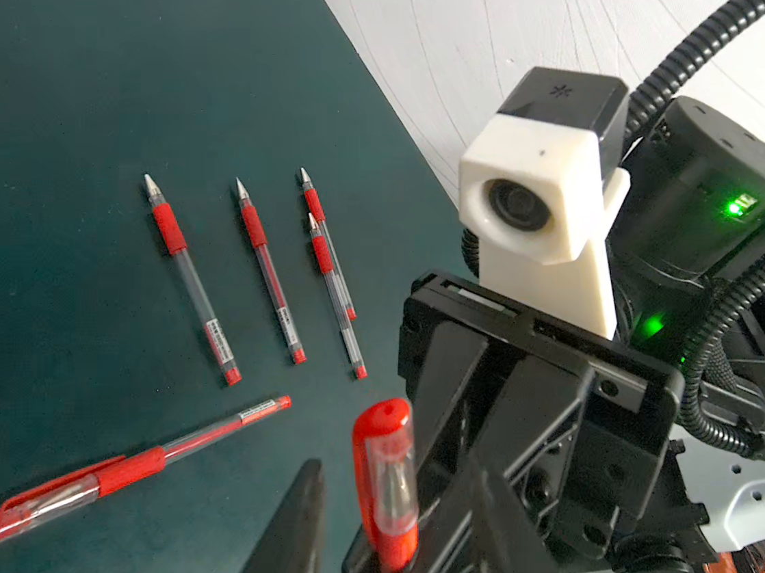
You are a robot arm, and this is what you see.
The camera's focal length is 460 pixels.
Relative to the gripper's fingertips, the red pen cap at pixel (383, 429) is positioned 0.003 m left, 0.020 m up and 0.004 m back.
